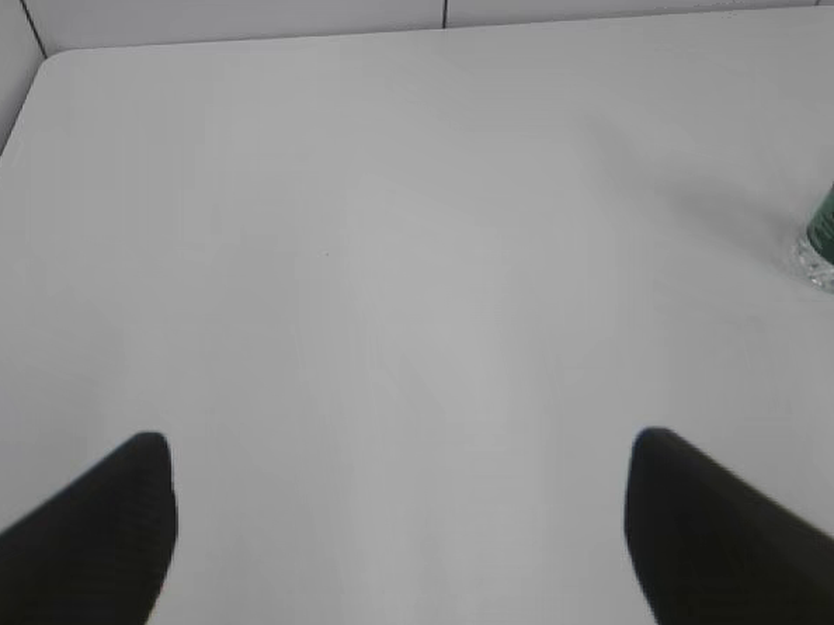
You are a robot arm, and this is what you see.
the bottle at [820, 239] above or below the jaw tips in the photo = above
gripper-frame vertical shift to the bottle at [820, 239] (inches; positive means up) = -2.4
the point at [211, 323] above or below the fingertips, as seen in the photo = above
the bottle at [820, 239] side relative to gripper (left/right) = right
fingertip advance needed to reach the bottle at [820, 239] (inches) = 13.0
